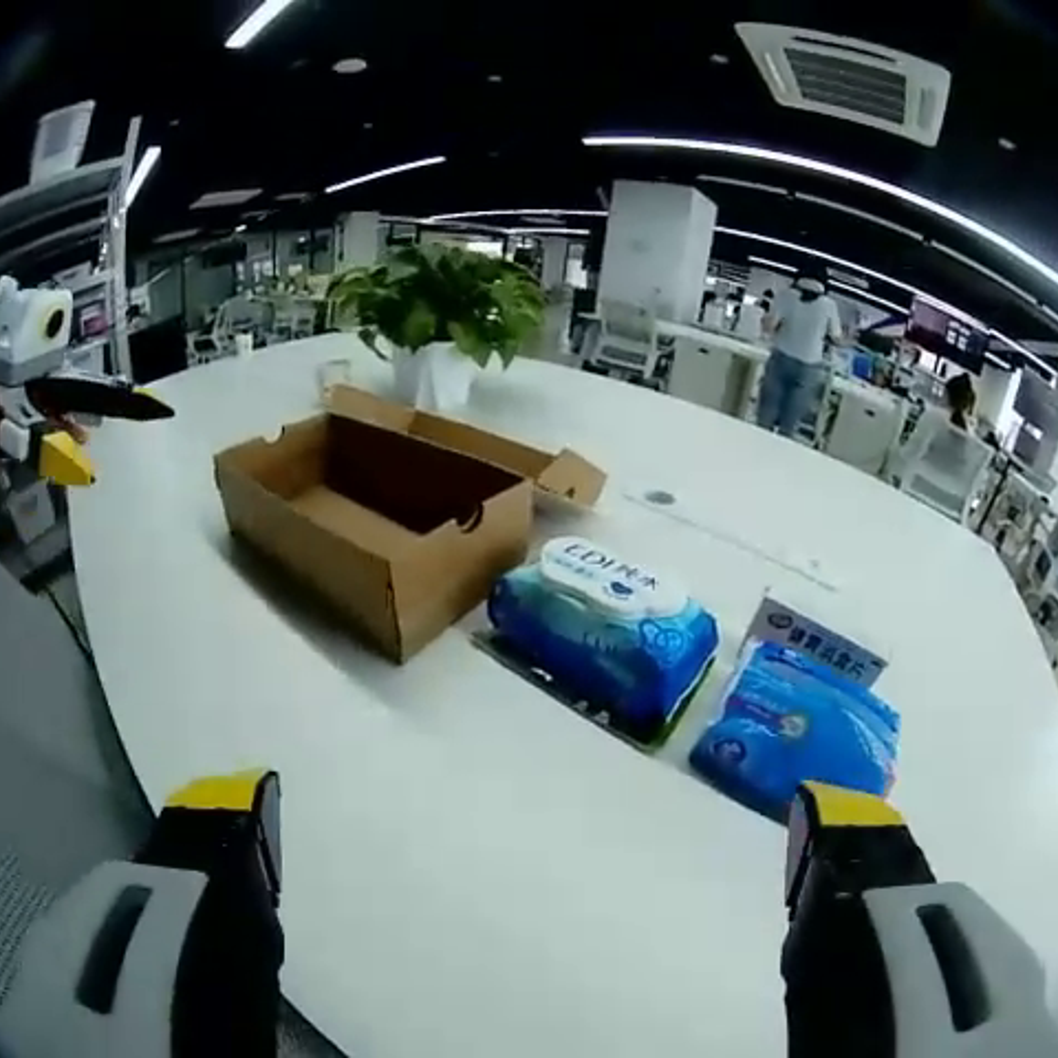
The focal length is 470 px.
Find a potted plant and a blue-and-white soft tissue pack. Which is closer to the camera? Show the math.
Potted plant: at (452, 307), depth ≈ 65.6 cm
Blue-and-white soft tissue pack: at (605, 622), depth ≈ 28.3 cm
Depths: 28.3 < 65.6
Closer to the camera: blue-and-white soft tissue pack
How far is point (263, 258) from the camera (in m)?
4.72
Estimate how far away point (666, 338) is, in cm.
305.4
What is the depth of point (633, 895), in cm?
19.6
